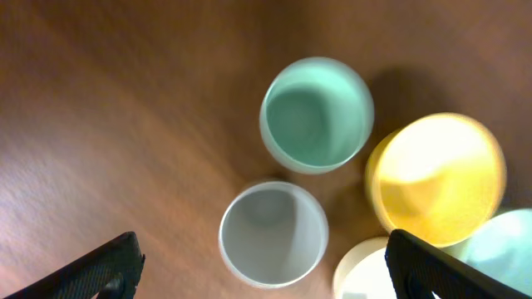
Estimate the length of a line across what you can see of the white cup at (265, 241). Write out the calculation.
Real size ≈ 8.0 cm
Opposite edges: (234, 273), (312, 195)
Size in pixels = √((312 - 234)² + (273 - 195)²) = 110 px
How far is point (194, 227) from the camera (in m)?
0.275
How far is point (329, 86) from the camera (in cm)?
20.1
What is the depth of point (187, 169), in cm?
27.2
